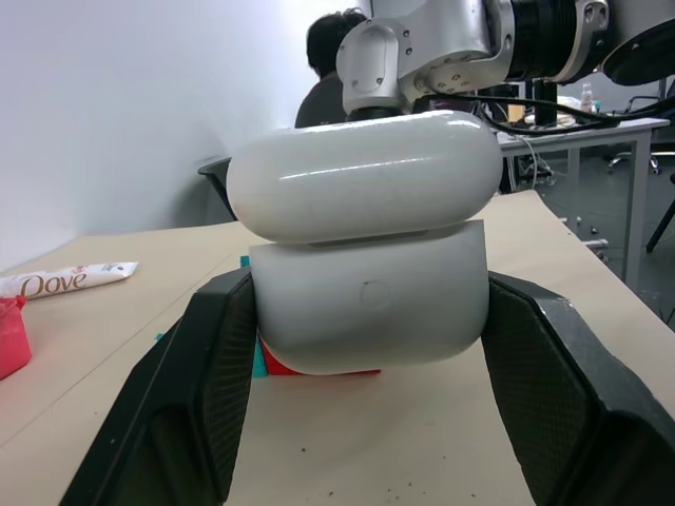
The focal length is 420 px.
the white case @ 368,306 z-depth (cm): 8.4
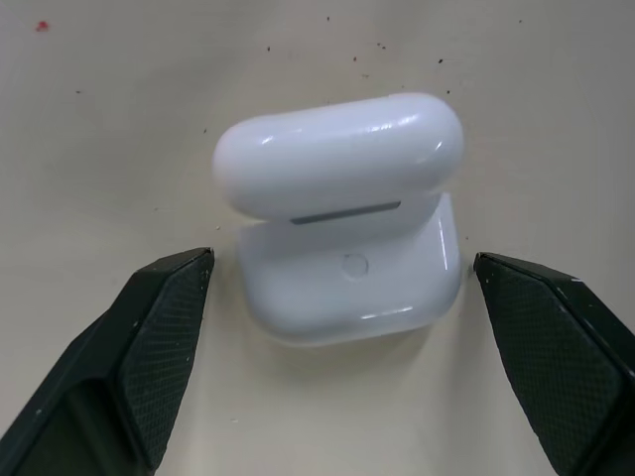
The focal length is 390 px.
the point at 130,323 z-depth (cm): 6.3
